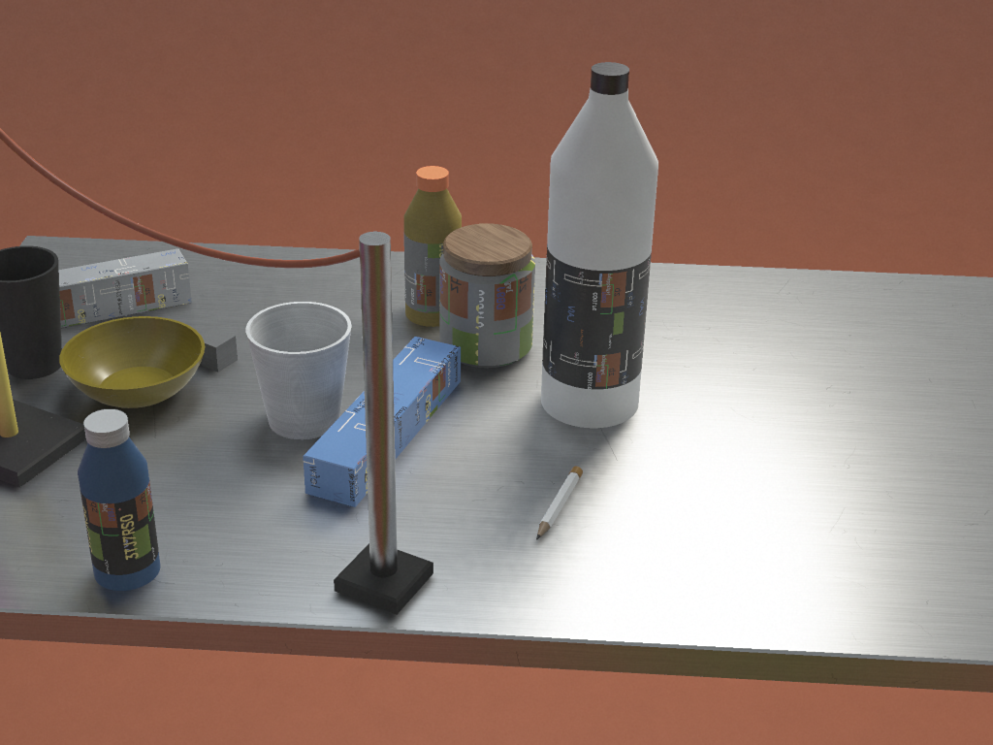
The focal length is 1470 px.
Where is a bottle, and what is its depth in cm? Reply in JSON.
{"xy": [427, 243], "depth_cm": 138.3}
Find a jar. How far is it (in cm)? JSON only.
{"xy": [487, 294], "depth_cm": 131.9}
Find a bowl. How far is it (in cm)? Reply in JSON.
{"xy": [133, 360], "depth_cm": 135.0}
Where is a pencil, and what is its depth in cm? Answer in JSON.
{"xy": [560, 501], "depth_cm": 117.8}
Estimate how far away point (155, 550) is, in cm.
109.6
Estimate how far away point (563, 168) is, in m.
1.177
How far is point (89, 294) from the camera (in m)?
1.409
